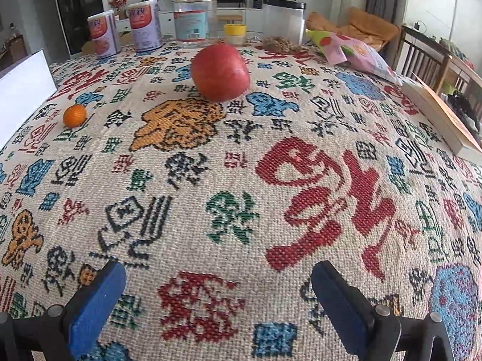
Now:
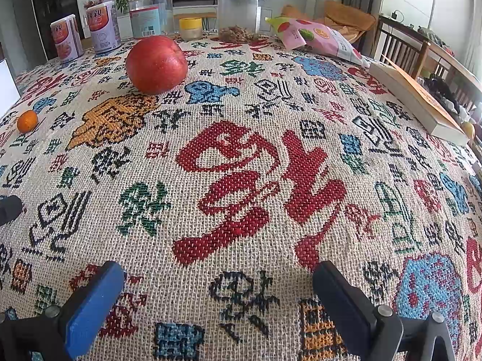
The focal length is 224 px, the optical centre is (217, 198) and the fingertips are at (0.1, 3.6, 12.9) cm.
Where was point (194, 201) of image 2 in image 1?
[280, 213]
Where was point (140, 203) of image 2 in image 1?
[228, 212]
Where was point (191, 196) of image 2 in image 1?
[277, 208]
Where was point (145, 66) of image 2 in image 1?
[217, 75]
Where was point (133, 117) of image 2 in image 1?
[203, 124]
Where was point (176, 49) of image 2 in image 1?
[241, 59]
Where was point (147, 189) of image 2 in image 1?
[233, 198]
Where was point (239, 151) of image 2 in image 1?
[311, 167]
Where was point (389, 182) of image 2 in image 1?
[425, 201]
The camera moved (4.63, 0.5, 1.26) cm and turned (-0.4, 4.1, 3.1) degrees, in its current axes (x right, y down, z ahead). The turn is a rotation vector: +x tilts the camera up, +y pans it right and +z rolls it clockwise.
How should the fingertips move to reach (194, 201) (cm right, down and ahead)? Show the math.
In image 1: (280, 213)
Lens distortion: small
Corrected for the turn = (280, 213) rotated by (0.4, -4.1, -3.1) degrees = (264, 208)
Parallax in x = 264 − 194 = 70 px
Pixels from centre = 264 − 217 = 47 px
Depth = (focal length × move right − pixels from centre × move ahead) ÷ parallax = (224 × 4.63 − 47 × 1.26) ÷ 70 = (1037.12 − 59.22) ÷ 70 = 977.9 ÷ 70 = 14.0 cm
Right of the camera = (x − centre x) × depth ÷ focal length = (194 − 217) × 14.0 ÷ 224 = -1.4 cm
Down from the camera = (y − centre y) × depth ÷ focal length = (201 − 198) × 14.0 ÷ 224 = 0.2 cm
Offset = (right, down, depth) − fingertips = (-1.4, 0.2, 14.0) − (0.1, 3.6, 12.9) = (-1.5, -3.4, 1.1) cm
Between the fingers? no
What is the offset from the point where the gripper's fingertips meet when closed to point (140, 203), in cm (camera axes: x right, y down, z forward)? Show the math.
In image 1: (228, 212)
Lens distortion: small
Corrected for the turn = (228, 212) rotated by (0.4, -4.1, -3.1) degrees = (213, 210)
Parallax in x = 213 − 140 = 73 px
Pixels from centre = 213 − 217 = -4 px
Depth = (focal length × move right − pixels from centre × move ahead) ÷ parallax = (224 × 4.63 − (-4) × 1.26) ÷ 73 = (1037.12 − (-5.04)) ÷ 73 = 1042.16 ÷ 73 = 14.3 cm
Right of the camera ≈ -5.1 cm
Down from the camera ≈ 0.3 cm
Offset = (right, down, depth) − fingertips = (-5.1, 0.3, 14.3) − (0.1, 3.6, 12.9) = (-5.2, -3.3, 1.4) cm
Between the fingers? no
